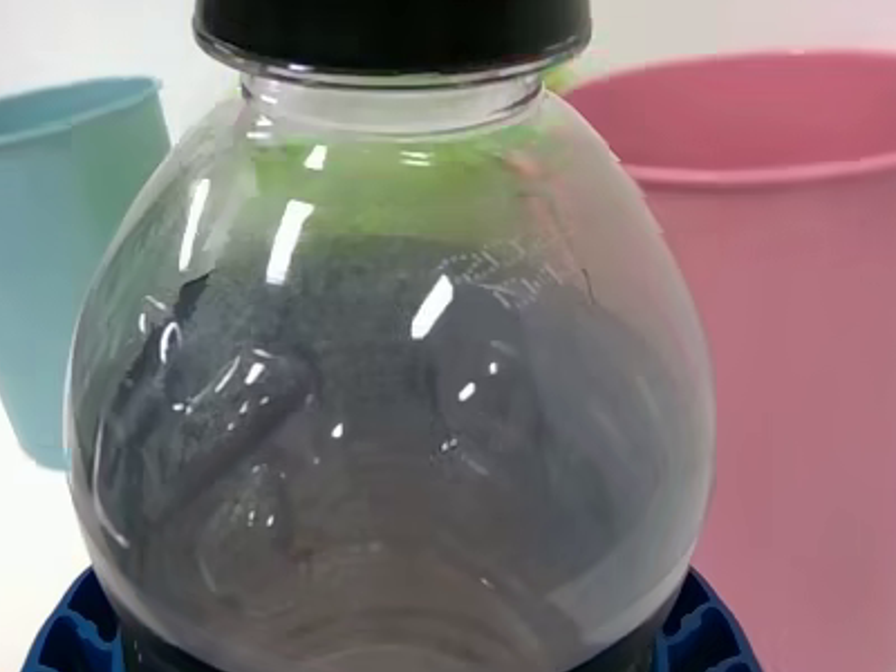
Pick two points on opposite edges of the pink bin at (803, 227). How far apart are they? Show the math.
Physical size: about 23.8 cm
Edges: (750, 57), (750, 632)
Size in pixels = 632 - 57 = 575 px
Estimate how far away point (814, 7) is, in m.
0.390
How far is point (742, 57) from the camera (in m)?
0.384
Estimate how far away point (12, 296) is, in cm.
52.5
